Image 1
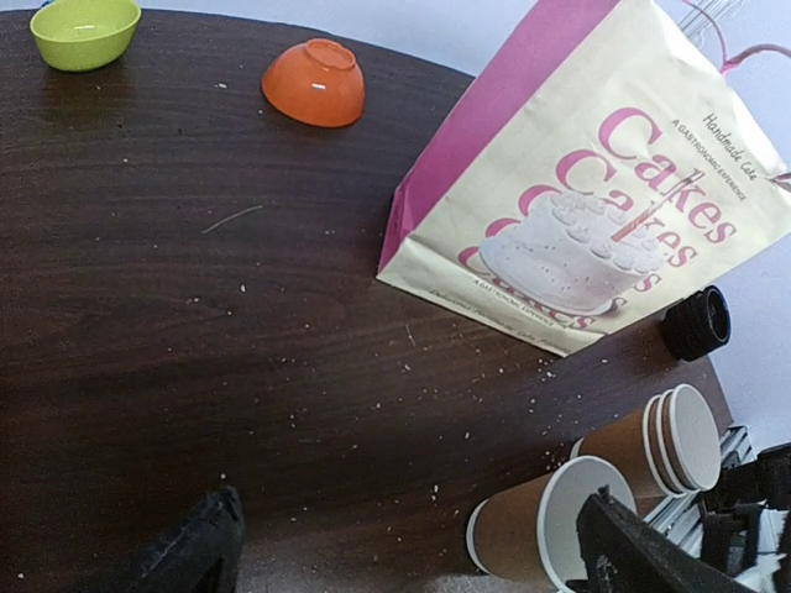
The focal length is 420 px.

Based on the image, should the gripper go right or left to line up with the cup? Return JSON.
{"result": "right"}
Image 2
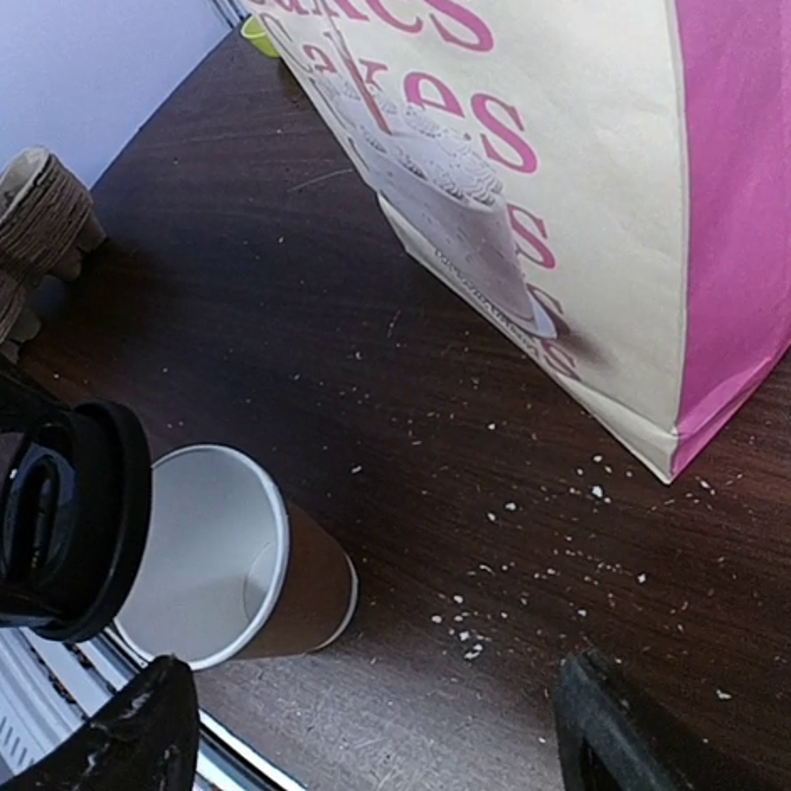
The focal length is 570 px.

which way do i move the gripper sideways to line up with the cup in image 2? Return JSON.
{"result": "left"}
